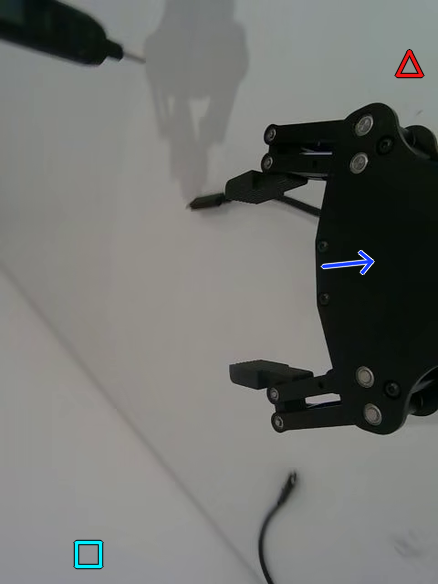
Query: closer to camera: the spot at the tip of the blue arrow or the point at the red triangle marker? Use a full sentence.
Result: The spot at the tip of the blue arrow and the point at the red triangle marker differ in depth, and the closer of them is the spot at the tip of the blue arrow.
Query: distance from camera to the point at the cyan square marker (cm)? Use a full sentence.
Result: The camera sees the point at the cyan square marker at a depth of 34.4 cm.
